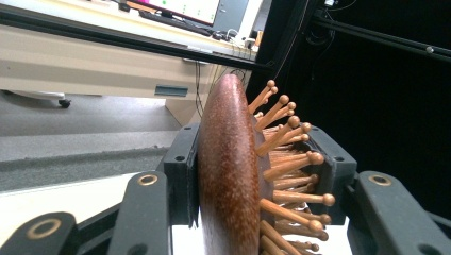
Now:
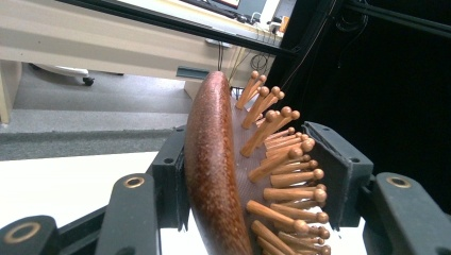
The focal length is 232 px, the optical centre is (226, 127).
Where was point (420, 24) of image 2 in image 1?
[380, 38]
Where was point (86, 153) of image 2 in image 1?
[63, 179]
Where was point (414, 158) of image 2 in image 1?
[387, 162]
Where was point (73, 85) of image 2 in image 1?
[49, 108]
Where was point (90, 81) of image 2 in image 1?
[67, 103]
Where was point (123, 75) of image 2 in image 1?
[102, 96]
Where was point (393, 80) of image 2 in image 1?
[361, 89]
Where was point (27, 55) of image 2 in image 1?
out of view
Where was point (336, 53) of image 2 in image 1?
[309, 66]
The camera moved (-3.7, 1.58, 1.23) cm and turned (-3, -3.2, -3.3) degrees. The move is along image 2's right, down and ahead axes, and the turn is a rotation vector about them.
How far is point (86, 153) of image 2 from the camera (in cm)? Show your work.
Match in image 1: (63, 179)
Lens distortion: small
Corrected for the turn = (63, 179) rotated by (3, 3.2, 3.3) degrees = (81, 156)
Shift in x = 81 − 86 = -5 px, too small to triangulate
Depth ≈ 110.7 cm
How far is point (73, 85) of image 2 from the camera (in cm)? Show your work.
Match in image 1: (49, 108)
Lens distortion: small
Corrected for the turn = (49, 108) rotated by (3, 3.2, 3.3) degrees = (69, 87)
Shift in x = 69 − 73 = -4 px, too small to triangulate
Depth ≈ 154.1 cm
